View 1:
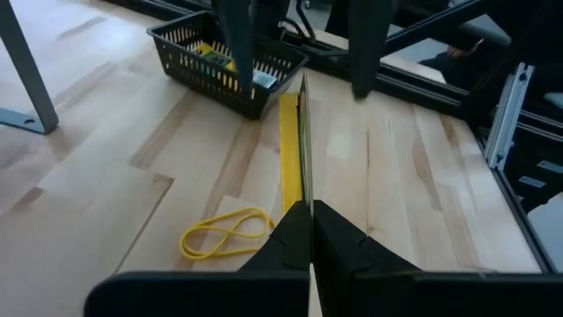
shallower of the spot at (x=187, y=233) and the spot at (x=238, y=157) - the spot at (x=187, y=233)
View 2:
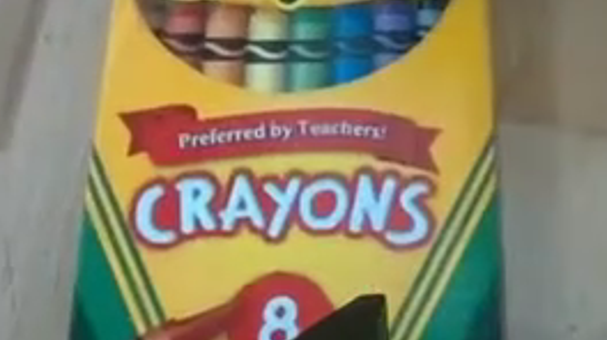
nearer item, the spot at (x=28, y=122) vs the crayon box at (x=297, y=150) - the crayon box at (x=297, y=150)
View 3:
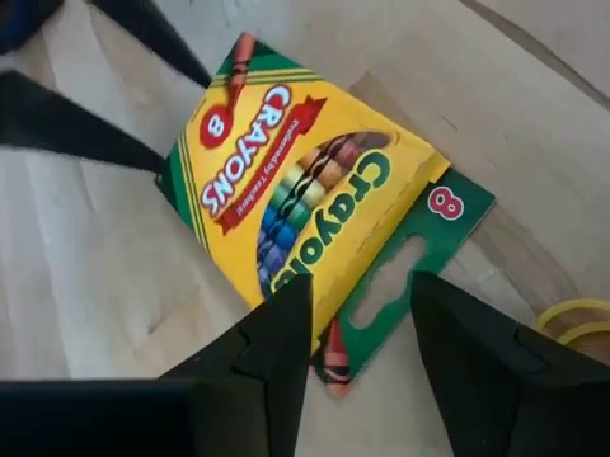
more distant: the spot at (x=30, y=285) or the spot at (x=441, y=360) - the spot at (x=30, y=285)
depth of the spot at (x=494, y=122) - 0.108m
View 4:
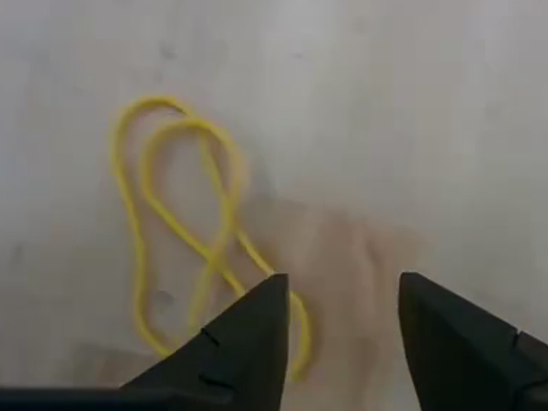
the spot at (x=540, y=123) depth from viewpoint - 0.124m
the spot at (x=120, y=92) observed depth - 0.126m
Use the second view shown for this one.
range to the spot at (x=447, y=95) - 0.132m
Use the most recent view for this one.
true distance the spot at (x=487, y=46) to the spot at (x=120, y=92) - 0.101m
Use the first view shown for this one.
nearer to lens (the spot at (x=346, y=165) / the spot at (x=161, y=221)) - the spot at (x=161, y=221)
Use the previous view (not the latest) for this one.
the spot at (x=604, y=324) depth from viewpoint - 0.085m
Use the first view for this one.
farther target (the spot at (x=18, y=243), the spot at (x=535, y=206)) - the spot at (x=535, y=206)
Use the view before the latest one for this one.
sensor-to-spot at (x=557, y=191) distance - 0.096m
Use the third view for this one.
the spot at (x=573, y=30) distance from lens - 0.101m
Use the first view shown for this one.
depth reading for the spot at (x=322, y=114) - 0.367m
